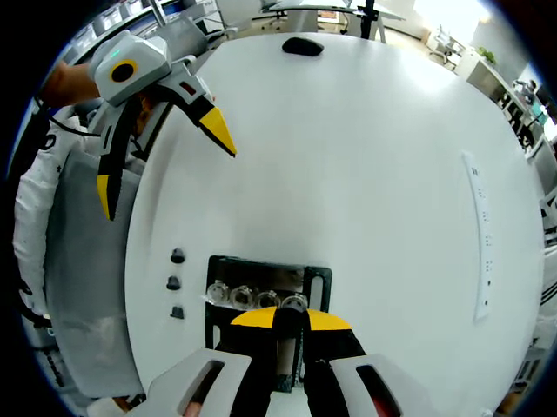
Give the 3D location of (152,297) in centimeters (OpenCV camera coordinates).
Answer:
(-19.0, 10.7, 19.2)

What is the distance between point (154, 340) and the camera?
177mm

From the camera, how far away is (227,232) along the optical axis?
20.4 centimetres

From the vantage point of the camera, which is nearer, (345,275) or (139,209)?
(345,275)

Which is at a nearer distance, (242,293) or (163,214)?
(242,293)

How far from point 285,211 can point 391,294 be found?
155 millimetres

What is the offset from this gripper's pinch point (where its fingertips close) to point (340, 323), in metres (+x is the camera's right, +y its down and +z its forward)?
(0.023, -0.010, -0.045)

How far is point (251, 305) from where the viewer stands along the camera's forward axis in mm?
137

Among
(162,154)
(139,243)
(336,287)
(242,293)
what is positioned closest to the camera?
(242,293)

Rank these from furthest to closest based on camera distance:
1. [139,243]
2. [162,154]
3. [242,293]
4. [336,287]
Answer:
[162,154] → [139,243] → [336,287] → [242,293]

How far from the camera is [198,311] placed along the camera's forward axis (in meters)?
0.185

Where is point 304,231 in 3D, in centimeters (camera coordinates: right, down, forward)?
(1.8, 1.1, 19.8)

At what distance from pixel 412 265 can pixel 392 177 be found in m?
0.112

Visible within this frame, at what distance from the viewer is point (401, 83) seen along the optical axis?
24.9cm

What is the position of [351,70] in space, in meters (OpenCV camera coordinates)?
(0.127, -0.302, 0.261)

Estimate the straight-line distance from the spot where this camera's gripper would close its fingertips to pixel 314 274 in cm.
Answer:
6.3

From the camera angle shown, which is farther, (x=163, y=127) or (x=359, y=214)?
(x=163, y=127)

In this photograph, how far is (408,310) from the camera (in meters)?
0.167

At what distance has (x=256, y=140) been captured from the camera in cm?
23.1

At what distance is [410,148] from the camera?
0.213 m

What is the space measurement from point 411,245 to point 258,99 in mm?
309

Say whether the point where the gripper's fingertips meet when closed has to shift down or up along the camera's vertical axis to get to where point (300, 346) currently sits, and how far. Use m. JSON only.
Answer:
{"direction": "down", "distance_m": 0.062}

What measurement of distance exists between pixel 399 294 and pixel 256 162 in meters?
0.237

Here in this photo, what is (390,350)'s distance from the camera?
15.7 centimetres

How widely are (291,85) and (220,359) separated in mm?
352

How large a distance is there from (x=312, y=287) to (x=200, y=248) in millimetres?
136

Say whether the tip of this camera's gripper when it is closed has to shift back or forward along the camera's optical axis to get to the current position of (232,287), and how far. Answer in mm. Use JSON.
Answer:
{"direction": "forward", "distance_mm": 22}
